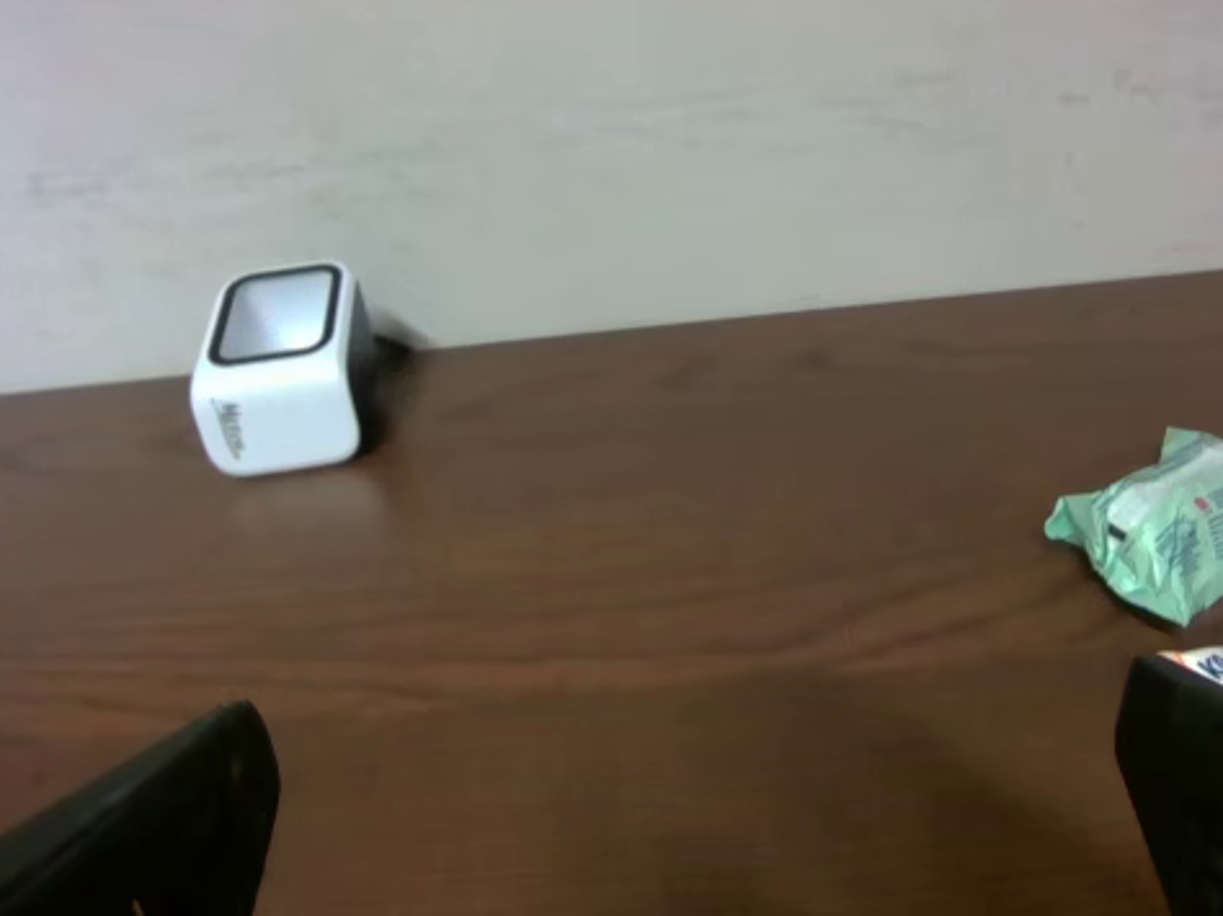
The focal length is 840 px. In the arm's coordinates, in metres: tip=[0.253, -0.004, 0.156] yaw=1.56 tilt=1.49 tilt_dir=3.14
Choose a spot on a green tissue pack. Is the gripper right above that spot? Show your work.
Green tissue pack: at (1206, 517)
Going straight down, the gripper lands: below the image
Gap right in the image ~ 0.200 m
Gap up in the image ~ 0.207 m
Image right, in the arm's axes = (cos(yaw), sin(yaw)) = (cos(1.56), sin(1.56)) = (0.011, 1.000)
Image up, in the arm's axes = (-sin(yaw), cos(yaw)) = (-1.000, 0.011)
Move = gap right * image right + gap up * image up = 0.200 * (0.011, 1.000) + 0.207 * (-1.000, 0.011) = (-0.205, 0.202) m
New position = tip + move = (0.253, -0.004) + (-0.205, 0.202) = (0.048, 0.198) m
Distance to move = sqrt((-0.205)**2 + 0.202**2) = 0.288 m
Lined up (within 0.02 m)? 0.288 >= 0.02, so no
